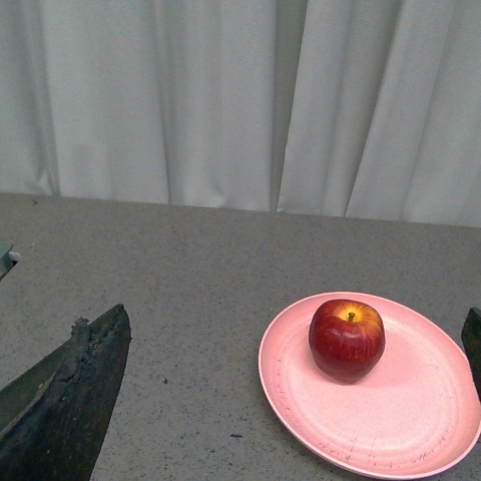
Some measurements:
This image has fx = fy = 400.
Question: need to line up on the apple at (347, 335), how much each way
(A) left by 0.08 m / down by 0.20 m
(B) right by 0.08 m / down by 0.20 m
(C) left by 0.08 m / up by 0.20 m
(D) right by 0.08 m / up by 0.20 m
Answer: (B) right by 0.08 m / down by 0.20 m

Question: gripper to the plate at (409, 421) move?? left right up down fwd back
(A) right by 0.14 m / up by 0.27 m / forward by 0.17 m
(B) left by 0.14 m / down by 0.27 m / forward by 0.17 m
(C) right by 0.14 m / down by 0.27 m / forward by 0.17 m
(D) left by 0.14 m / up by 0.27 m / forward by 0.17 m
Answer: (C) right by 0.14 m / down by 0.27 m / forward by 0.17 m

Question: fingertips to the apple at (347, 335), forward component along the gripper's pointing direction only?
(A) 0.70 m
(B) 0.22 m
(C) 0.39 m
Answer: (B) 0.22 m

